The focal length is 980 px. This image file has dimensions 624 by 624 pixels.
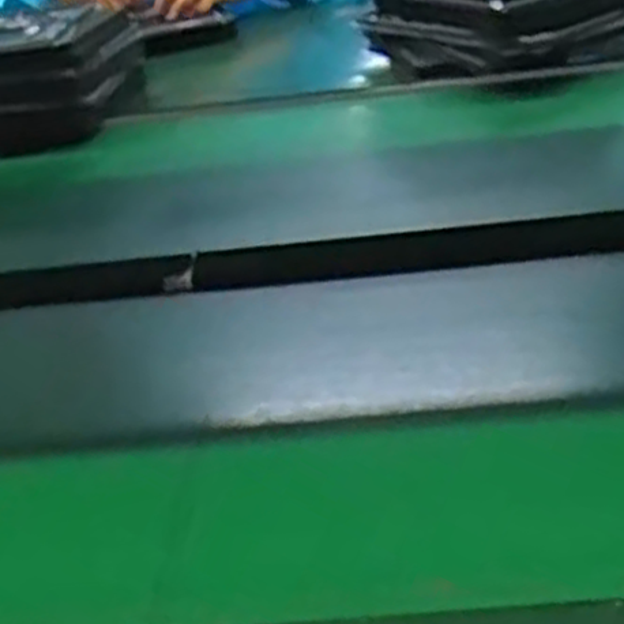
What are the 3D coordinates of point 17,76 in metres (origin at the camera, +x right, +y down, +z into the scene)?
(-0.277, -0.221, 0.952)

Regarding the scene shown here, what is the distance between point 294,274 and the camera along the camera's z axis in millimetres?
685

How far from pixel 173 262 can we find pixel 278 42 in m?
0.62

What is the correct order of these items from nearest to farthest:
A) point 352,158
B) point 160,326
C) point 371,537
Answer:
1. point 371,537
2. point 160,326
3. point 352,158

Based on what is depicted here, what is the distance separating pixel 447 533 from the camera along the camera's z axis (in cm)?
46.4

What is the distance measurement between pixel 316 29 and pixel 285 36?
5.3 cm

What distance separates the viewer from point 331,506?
486 mm

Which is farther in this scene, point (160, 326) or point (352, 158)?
point (352, 158)

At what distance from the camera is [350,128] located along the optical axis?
909 millimetres

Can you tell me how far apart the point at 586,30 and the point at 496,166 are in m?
0.16

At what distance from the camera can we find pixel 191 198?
0.90m

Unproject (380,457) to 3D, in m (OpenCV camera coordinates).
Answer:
(0.036, 0.076, 0.512)

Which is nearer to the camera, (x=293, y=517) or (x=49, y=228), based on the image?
(x=293, y=517)

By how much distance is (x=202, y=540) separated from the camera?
0.48 metres

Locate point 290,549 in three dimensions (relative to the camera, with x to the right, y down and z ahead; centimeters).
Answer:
(-1.0, 11.4, 46.9)

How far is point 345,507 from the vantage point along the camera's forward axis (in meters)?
0.48

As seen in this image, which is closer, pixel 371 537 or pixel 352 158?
pixel 371 537

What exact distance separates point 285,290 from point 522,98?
392mm

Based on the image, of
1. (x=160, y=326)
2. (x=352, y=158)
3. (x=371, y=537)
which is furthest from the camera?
(x=352, y=158)

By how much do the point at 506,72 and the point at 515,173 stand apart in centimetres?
9.4

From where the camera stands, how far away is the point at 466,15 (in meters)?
0.92

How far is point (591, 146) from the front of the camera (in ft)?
3.20

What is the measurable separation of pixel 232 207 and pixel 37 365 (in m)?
0.29
